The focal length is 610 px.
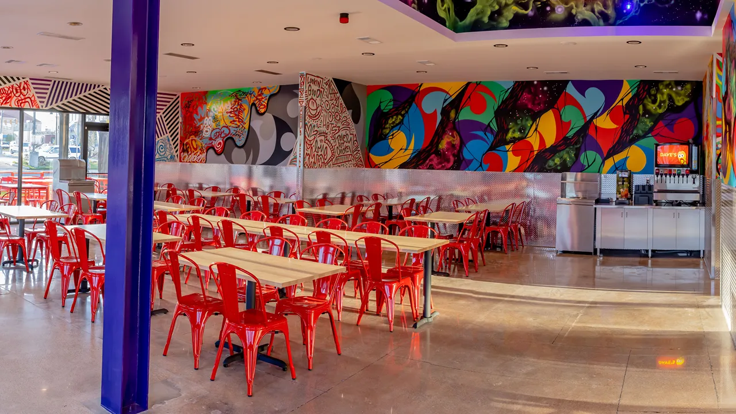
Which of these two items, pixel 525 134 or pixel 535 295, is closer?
pixel 535 295

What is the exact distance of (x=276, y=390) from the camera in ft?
13.1

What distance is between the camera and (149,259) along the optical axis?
361 cm

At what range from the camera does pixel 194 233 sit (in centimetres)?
668

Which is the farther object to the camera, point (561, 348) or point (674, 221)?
point (674, 221)

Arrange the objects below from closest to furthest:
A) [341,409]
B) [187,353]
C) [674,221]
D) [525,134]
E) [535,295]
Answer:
[341,409], [187,353], [535,295], [674,221], [525,134]

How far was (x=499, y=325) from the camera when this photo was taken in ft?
18.6

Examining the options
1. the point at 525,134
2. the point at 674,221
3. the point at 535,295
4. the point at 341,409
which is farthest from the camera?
the point at 525,134

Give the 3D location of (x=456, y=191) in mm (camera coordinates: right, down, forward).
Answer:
(1733, -308, 11844)

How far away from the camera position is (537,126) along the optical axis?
37.2ft

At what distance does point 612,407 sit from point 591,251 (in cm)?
666

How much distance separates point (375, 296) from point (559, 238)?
4.78m

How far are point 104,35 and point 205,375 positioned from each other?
5.56m

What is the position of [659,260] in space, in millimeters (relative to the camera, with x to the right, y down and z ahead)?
(4623, 843, 9617)

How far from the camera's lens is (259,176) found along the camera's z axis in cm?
1280

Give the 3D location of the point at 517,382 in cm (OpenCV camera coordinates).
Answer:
(104, 122, 422)

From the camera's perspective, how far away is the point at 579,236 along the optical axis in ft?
33.2

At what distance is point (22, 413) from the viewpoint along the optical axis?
3.55 metres

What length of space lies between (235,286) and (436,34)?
15.8 ft

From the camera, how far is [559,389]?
410 centimetres

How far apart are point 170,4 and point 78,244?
101 inches

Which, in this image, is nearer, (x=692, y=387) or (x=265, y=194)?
(x=692, y=387)

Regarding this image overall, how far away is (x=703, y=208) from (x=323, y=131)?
661 cm
